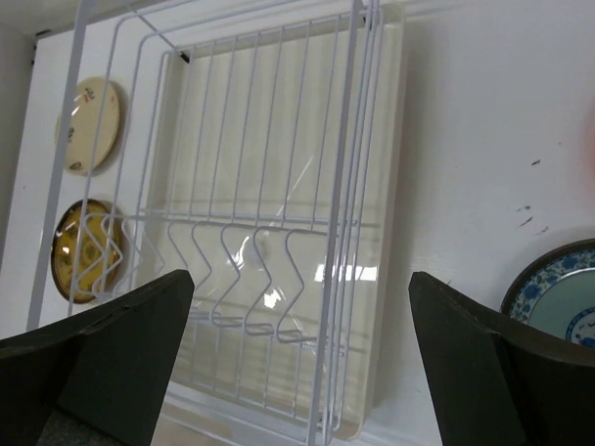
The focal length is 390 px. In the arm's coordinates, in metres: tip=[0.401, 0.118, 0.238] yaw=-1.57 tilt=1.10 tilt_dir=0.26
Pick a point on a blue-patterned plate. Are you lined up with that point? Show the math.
Blue-patterned plate: pixel (565, 295)
Going straight down, the gripper lands at: (423, 289)
Gap right in the picture ≈ 0.107 m
Gap up in the picture ≈ -0.006 m
Picture right, in the arm's axes = (cos(yaw), sin(yaw)) = (cos(-1.57), sin(-1.57)) = (0.001, -1.000)
Picture up, in the arm's axes = (-sin(yaw), cos(yaw)) = (1.000, 0.001)
Move = gap right × picture right + gap up × picture up = 0.107 × (0.001, -1.000) + (-0.006) × (1.000, 0.001) = (-0.006, -0.107) m
Target = tip + move = (0.401, 0.118) + (-0.006, -0.107) = (0.395, 0.011) m
Length of the move = √((-0.006)² + (-0.107)²) = 0.107 m
Lined up (within 0.02 m)? 0.107 ≥ 0.02, so no
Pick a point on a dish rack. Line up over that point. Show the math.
Dish rack: pixel (245, 181)
Going straight down, the gripper lands at: (423, 289)
Gap right in the picture ≈ -0.180 m
Gap up in the picture ≈ 0.118 m
Picture right, in the arm's axes = (cos(yaw), sin(yaw)) = (cos(-1.57), sin(-1.57)) = (0.001, -1.000)
Picture up, in the arm's axes = (-sin(yaw), cos(yaw)) = (1.000, 0.001)
Move = gap right × picture right + gap up × picture up = -0.180 × (0.001, -1.000) + 0.118 × (1.000, 0.001) = (0.118, 0.180) m
Target = tip + move = (0.401, 0.118) + (0.118, 0.180) = (0.519, 0.298) m
Length of the move = √(0.118² + 0.180²) = 0.215 m
Lined up already (within 0.02 m)? 0.215 ≥ 0.02, so no
